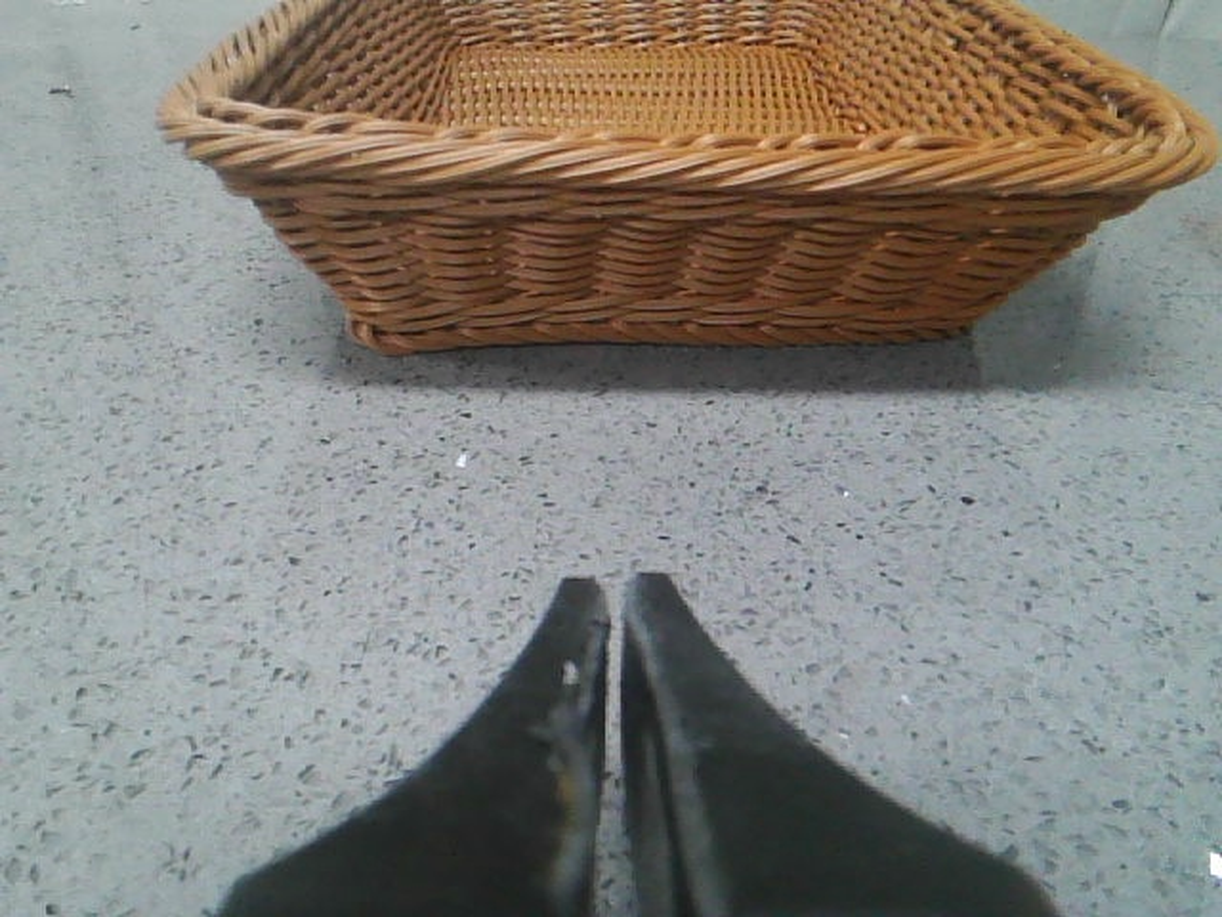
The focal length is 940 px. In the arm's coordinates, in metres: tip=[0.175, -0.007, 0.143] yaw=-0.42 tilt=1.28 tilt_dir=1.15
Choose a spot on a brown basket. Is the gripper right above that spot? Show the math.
Brown basket: at (669, 251)
Going straight down, the gripper lands at: (591, 856)
Gap right in the image ≈ 0.015 m
Gap up in the image ≈ 0.131 m
Image right, in the arm's axes = (cos(yaw), sin(yaw)) = (cos(-0.42), sin(-0.42)) = (0.913, -0.408)
Image up, in the arm's axes = (-sin(yaw), cos(yaw)) = (0.408, 0.913)
Move = gap right × image right + gap up × image up = 0.015 × (0.913, -0.408) + 0.131 × (0.408, 0.913) = (0.067, 0.113) m
Goal = tip + move = (0.175, -0.007) + (0.067, 0.113) = (0.242, 0.106) m
Length of the move = √(0.067² + 0.113²) = 0.131 m
Lined up (within 0.02 m)? 0.131 ≥ 0.02, so no
